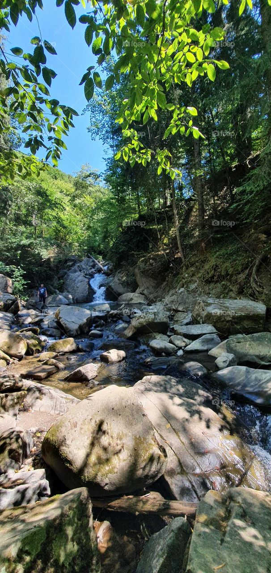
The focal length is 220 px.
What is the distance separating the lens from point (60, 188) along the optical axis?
32719 millimetres

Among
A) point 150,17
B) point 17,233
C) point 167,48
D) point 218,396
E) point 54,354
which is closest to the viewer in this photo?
point 150,17

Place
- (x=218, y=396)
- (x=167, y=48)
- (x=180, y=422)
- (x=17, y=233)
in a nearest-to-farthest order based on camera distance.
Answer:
(x=167, y=48), (x=180, y=422), (x=218, y=396), (x=17, y=233)

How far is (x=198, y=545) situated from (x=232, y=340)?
4.94m

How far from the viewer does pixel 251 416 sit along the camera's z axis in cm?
383

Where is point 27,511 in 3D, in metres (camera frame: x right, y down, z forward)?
(-0.81, 1.69, 1.68)

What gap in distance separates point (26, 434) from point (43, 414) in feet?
2.65

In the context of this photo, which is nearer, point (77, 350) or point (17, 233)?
point (77, 350)

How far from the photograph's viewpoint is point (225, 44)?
26.1ft

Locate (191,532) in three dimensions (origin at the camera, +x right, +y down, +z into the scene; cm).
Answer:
(41, 180, 165)

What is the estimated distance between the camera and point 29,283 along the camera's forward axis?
1739cm

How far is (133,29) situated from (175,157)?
1168 cm

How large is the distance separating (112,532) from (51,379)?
13.0 feet

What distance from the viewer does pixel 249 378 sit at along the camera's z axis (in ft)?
14.5

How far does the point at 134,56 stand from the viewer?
1.64 metres

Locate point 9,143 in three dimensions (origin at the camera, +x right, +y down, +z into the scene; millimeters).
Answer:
(-8359, -9458, 14930)

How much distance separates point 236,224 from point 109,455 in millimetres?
10378

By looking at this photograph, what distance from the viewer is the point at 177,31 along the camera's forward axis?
1.73 m

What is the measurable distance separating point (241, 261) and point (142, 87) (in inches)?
311

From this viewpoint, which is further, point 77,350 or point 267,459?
point 77,350

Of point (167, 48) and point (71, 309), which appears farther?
point (71, 309)

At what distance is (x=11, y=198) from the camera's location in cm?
1609

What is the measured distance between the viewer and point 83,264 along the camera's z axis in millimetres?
22469
